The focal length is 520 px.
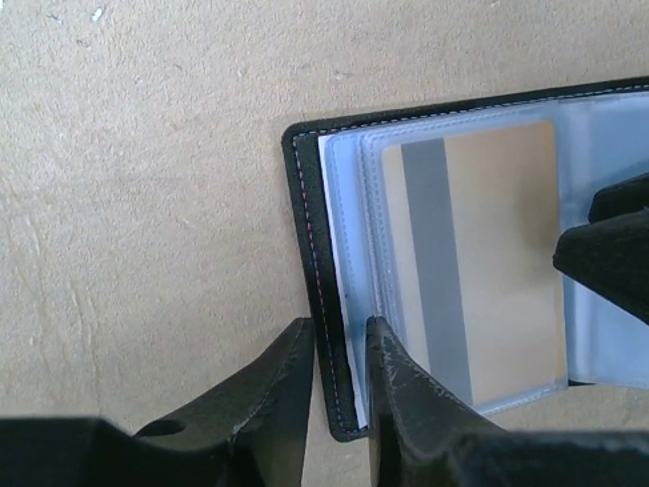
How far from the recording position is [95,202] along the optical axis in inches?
5.85

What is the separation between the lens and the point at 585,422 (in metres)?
0.190

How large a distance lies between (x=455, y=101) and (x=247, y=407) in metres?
0.112

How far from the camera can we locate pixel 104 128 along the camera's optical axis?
0.144m

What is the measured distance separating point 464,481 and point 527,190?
135 mm

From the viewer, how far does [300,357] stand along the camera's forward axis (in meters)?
0.113

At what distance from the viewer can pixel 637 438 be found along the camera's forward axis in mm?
31

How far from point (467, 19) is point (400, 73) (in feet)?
0.084

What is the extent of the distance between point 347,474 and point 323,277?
0.075 meters

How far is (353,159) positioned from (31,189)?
0.289 ft

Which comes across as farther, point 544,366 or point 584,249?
point 544,366

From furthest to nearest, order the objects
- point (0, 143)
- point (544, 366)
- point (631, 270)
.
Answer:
point (544, 366) → point (0, 143) → point (631, 270)

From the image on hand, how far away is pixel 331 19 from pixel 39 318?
0.390 ft

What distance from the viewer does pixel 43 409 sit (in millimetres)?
161

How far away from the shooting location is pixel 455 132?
148mm

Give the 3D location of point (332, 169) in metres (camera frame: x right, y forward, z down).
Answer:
(0.003, 0.150, -0.021)

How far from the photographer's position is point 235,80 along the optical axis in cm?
14.6

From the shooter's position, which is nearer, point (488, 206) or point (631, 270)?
point (631, 270)

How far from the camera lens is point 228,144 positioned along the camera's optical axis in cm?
14.9

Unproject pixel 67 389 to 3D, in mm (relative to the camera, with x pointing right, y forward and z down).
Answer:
(-76, 160, 43)

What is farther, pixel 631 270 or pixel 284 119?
pixel 284 119

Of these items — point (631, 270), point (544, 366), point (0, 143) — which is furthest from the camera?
point (544, 366)

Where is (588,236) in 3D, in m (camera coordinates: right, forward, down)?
(0.068, 0.127, -0.002)
